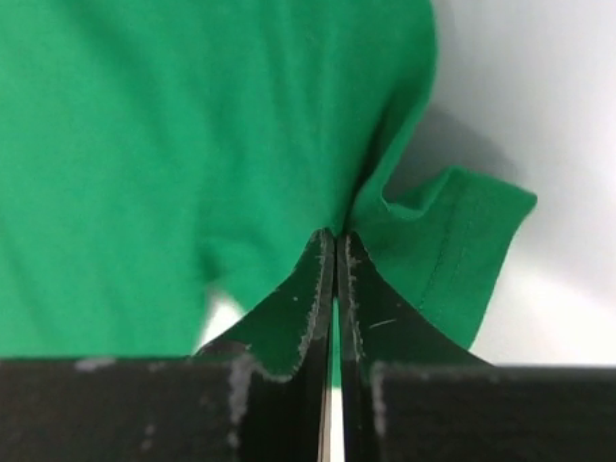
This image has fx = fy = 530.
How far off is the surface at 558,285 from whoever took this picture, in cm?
19 cm
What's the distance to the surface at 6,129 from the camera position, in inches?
12 in
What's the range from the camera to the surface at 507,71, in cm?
17 cm
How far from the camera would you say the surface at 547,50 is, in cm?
16 cm
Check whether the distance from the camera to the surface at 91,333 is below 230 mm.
no
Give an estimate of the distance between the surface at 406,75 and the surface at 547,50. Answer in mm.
44 mm
